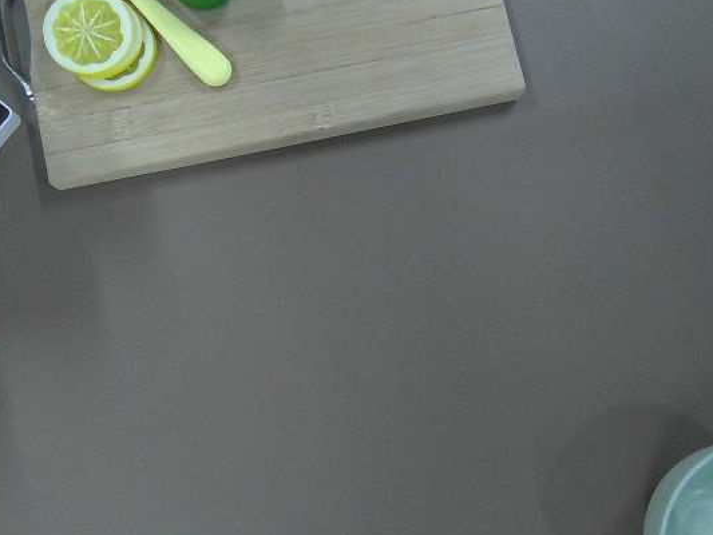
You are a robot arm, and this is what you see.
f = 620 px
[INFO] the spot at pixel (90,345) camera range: 40.1 centimetres
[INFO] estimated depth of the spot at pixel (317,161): 43.3 centimetres
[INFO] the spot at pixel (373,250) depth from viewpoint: 42.7 centimetres
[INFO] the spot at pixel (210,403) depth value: 40.2 centimetres
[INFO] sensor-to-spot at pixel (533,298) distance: 43.3 centimetres
